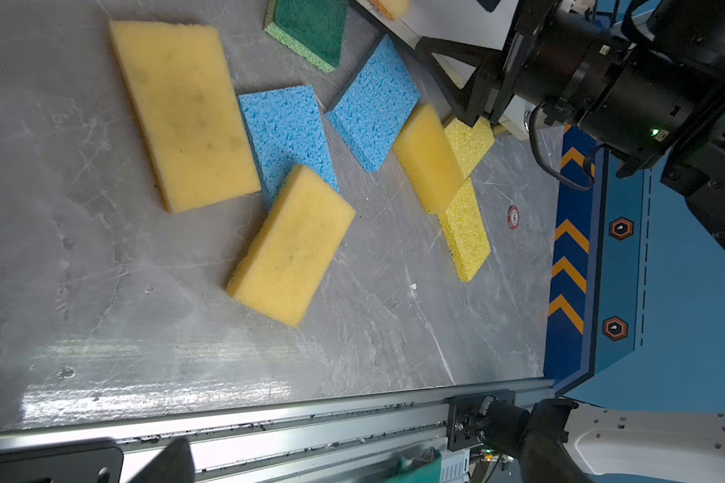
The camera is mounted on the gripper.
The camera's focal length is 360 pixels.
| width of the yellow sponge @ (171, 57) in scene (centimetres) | 7 |
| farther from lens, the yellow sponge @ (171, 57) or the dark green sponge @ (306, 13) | dark green sponge |
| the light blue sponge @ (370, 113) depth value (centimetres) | 38 |
